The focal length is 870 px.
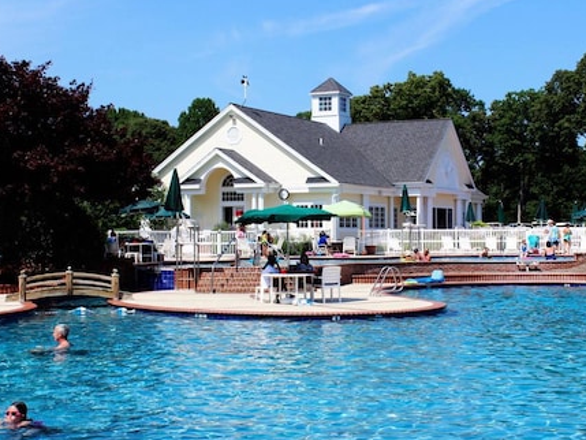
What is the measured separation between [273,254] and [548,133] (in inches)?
1799

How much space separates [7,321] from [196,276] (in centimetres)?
775

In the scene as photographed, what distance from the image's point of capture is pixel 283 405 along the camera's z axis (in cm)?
1114

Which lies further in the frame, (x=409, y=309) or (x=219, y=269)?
(x=219, y=269)

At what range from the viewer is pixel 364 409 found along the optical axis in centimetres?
1083

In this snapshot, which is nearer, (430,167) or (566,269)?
(566,269)

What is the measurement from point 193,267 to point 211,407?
17.7m

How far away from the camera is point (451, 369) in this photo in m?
13.4

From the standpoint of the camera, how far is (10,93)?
27.2 meters

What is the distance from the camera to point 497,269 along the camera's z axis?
1263 inches

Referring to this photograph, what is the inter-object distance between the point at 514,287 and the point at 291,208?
340 inches

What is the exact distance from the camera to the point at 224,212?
42.4 m

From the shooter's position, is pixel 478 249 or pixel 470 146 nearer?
pixel 478 249

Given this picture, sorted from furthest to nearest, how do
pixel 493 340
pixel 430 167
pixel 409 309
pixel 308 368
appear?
pixel 430 167, pixel 409 309, pixel 493 340, pixel 308 368

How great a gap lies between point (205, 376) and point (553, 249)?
2452 centimetres

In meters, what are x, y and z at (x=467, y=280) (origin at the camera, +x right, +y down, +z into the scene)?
(5.95, 2.07, 29.56)

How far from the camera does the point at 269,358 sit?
47.6 ft

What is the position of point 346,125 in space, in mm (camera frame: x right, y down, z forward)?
(3114, -5539, 51092)

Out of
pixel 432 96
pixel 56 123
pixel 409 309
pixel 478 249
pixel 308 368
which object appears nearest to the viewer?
pixel 308 368

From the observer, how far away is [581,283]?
28.7 metres

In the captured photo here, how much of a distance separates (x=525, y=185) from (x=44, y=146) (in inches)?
1932

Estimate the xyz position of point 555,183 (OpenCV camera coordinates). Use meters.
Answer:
(19.45, -2.69, 64.39)

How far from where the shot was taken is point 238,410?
1089 centimetres
